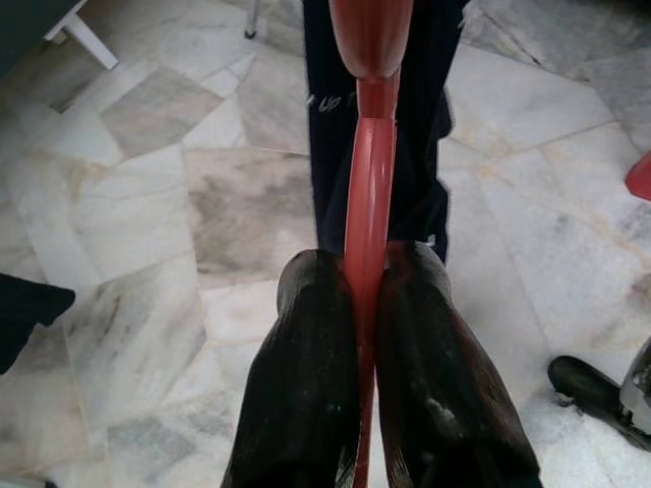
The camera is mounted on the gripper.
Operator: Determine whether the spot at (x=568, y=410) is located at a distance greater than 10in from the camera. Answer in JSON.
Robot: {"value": true}
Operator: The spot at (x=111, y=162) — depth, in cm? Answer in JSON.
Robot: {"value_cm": 103}
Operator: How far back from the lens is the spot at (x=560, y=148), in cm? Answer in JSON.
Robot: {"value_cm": 85}
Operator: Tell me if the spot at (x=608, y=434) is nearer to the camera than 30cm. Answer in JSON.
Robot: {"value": false}
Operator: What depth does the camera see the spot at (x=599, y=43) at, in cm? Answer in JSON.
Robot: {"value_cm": 92}
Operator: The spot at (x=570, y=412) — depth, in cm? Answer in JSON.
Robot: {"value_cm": 67}
